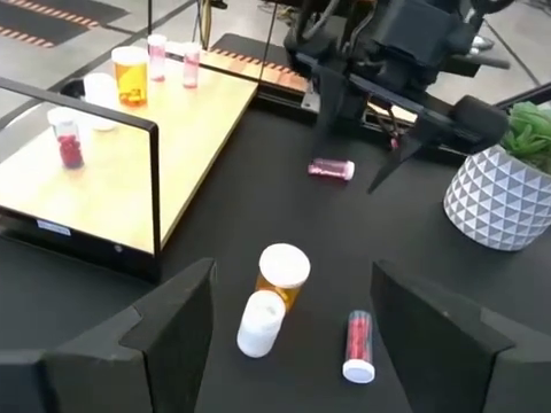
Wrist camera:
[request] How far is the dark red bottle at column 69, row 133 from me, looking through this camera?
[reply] 37.1 cm.
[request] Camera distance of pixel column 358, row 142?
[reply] 64.5 cm.
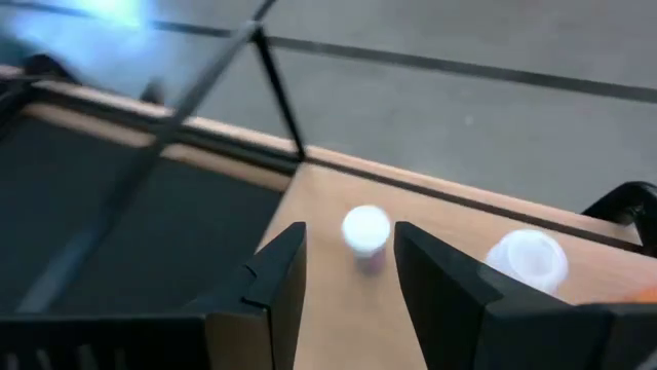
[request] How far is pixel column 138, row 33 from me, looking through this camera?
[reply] 200.4 cm.
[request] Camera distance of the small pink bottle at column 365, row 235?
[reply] 18.5 cm.
